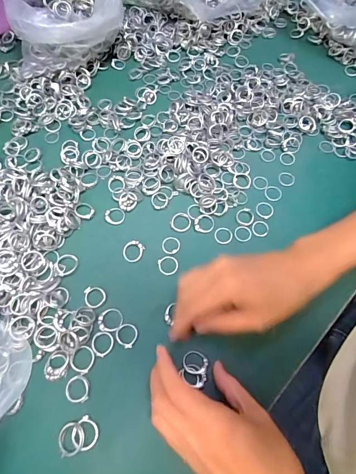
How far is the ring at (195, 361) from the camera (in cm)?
31.2
